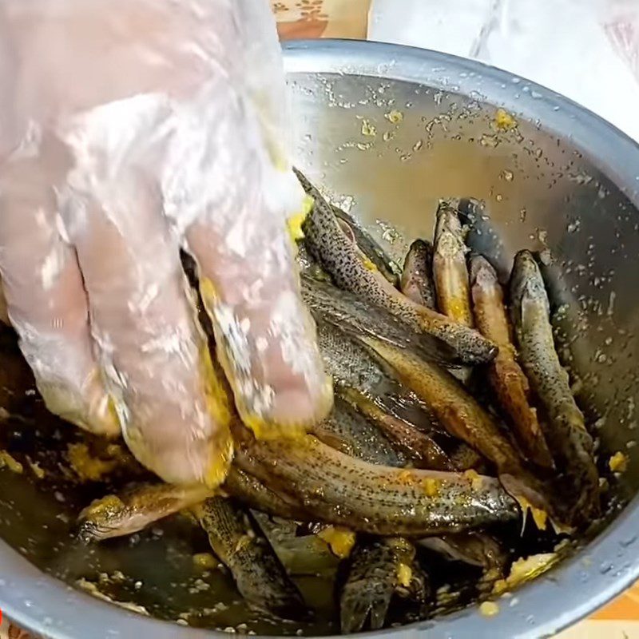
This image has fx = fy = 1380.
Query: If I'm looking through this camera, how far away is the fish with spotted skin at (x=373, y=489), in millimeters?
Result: Somewhere near 410 millimeters.
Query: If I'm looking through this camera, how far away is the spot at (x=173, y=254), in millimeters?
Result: Somewhere near 319 millimeters.
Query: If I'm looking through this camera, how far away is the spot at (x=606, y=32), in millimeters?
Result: Somewhere near 531 millimeters.
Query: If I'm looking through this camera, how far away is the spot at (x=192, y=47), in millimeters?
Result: Somewhere near 303 millimeters.
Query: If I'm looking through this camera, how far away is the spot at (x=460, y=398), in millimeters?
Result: Somewhere near 445 millimeters.
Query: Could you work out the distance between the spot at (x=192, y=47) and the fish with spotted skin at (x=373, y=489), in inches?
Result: The distance is about 6.3 inches.
